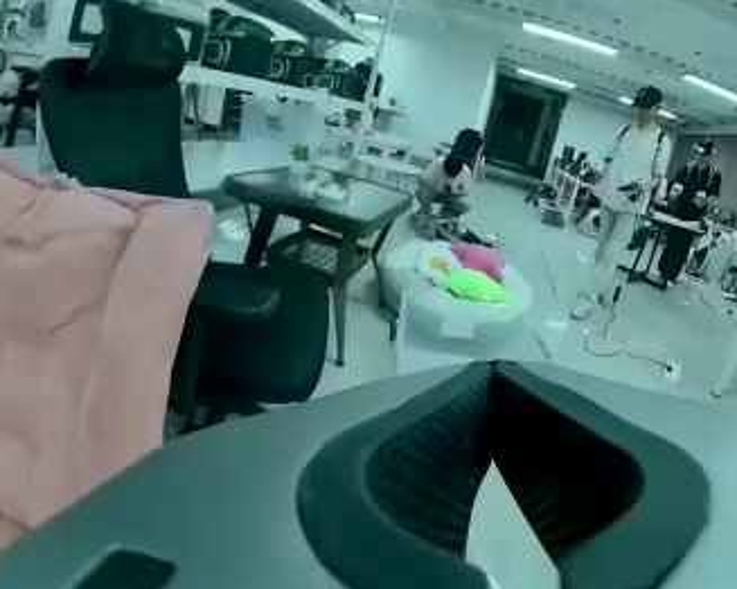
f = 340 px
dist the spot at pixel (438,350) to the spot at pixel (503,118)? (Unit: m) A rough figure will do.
~3.9 metres.
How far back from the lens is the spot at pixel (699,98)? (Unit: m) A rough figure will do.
~2.7 metres.
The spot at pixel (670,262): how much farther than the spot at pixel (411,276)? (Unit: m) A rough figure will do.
~0.9 metres.
